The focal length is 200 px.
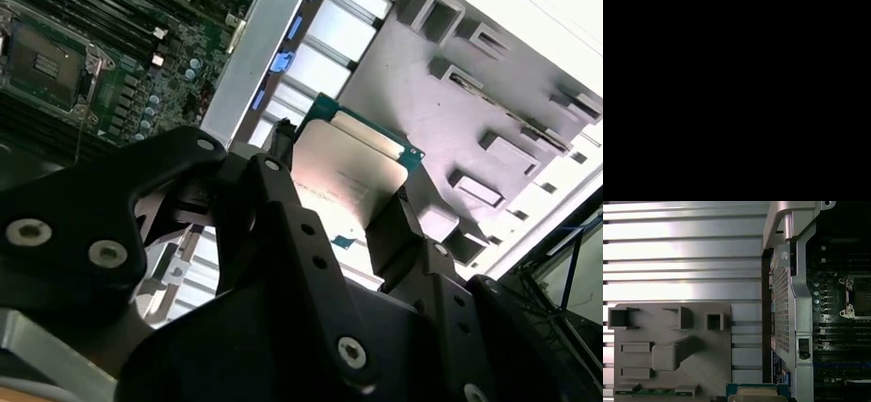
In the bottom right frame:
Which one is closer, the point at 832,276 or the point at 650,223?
the point at 832,276

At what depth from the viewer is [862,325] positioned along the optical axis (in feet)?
1.11

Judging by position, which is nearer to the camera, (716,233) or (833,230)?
(833,230)

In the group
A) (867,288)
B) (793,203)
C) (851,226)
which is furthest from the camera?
(867,288)

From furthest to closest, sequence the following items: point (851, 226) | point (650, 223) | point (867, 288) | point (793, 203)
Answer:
point (650, 223)
point (867, 288)
point (851, 226)
point (793, 203)

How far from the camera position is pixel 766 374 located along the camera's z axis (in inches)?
13.22

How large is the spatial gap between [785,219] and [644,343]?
0.30 meters

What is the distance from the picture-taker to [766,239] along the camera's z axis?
0.29 m

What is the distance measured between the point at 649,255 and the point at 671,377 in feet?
0.76

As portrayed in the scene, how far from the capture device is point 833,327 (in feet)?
1.11

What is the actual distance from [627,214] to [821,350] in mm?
436

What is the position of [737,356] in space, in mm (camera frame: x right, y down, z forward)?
(1, 99, 357)

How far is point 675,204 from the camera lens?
0.39m

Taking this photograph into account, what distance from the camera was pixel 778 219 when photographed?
22.7 centimetres

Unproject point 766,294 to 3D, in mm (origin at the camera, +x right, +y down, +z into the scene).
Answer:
(50, -11, 349)

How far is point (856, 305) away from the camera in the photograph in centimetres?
34.0

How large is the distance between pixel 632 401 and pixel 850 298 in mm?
423

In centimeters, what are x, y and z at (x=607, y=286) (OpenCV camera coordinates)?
(-24.9, -2.9, 37.5)

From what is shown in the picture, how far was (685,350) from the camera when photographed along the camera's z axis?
276 mm

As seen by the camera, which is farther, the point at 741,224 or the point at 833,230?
the point at 741,224

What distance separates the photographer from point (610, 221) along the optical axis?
388mm

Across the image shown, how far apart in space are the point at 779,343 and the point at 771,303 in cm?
9.4

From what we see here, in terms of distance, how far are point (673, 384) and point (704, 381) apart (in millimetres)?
57
